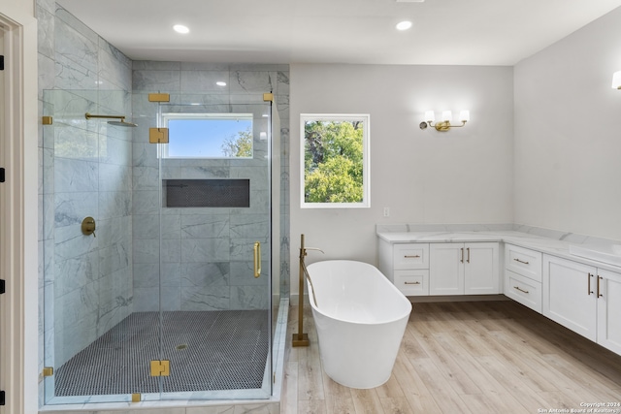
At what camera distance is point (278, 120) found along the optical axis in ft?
9.71

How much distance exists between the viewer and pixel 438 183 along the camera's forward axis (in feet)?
11.2

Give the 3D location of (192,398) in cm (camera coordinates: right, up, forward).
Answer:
(-65, -106, 168)

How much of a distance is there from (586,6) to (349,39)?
69.4 inches

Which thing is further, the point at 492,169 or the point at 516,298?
the point at 492,169

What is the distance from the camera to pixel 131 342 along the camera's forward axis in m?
1.95

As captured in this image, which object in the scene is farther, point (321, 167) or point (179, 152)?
point (321, 167)

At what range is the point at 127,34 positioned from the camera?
2.63 m

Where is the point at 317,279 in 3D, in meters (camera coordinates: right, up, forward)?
(0.07, -0.74, 3.09)

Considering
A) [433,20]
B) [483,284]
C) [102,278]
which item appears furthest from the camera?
[483,284]

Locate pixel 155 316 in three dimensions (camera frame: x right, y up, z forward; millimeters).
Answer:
(-974, -690, 1920)

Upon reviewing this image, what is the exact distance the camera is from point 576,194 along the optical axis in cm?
269

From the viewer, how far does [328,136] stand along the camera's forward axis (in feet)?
11.3

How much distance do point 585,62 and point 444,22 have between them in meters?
1.26

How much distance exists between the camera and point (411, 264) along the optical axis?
9.66 feet

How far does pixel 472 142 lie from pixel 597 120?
1.06 metres

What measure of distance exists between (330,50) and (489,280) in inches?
107

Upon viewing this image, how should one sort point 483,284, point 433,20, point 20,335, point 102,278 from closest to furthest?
point 20,335 → point 102,278 → point 433,20 → point 483,284

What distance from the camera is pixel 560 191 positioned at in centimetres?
285

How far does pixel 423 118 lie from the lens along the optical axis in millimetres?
3383

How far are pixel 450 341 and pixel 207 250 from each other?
2.10 metres

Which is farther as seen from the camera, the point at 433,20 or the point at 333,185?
the point at 333,185

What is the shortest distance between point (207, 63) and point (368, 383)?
3.25 meters
